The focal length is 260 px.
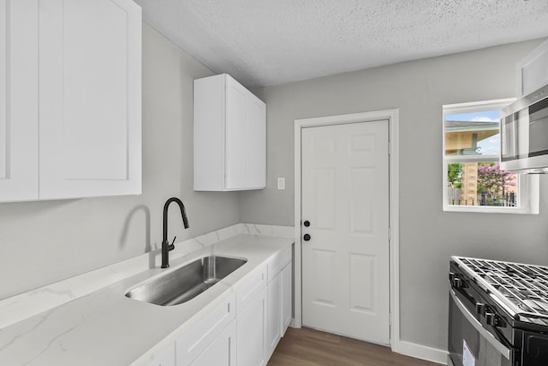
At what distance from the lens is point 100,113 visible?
1.06 meters

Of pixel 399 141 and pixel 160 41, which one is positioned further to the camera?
pixel 399 141

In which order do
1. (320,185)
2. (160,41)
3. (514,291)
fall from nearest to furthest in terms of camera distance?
(514,291)
(160,41)
(320,185)

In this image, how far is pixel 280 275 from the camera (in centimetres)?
225

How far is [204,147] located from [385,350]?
7.59 feet

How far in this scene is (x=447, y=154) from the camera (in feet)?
7.06

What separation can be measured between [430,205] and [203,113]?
1.98m

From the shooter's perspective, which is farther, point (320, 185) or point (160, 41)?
point (320, 185)

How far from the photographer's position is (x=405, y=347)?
2184 millimetres

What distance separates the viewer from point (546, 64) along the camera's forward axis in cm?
131

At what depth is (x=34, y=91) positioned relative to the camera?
841 mm

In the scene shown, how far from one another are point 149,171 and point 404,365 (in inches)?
95.4

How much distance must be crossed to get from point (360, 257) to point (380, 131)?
45.4 inches

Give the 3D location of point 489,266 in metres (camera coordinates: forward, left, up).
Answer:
(1.68, -1.38, -0.54)

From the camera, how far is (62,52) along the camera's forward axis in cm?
92

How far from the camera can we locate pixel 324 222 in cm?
252

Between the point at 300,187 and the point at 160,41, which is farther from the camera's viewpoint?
the point at 300,187

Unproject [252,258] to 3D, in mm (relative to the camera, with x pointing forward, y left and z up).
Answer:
(1930, 160, -564)

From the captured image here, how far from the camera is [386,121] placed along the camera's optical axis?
230cm

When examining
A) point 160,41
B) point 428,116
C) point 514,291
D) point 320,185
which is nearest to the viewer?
point 514,291

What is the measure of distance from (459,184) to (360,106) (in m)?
1.04

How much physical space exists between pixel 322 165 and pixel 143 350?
2013mm

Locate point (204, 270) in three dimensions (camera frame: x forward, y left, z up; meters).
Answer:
(2.01, 0.54, -0.68)
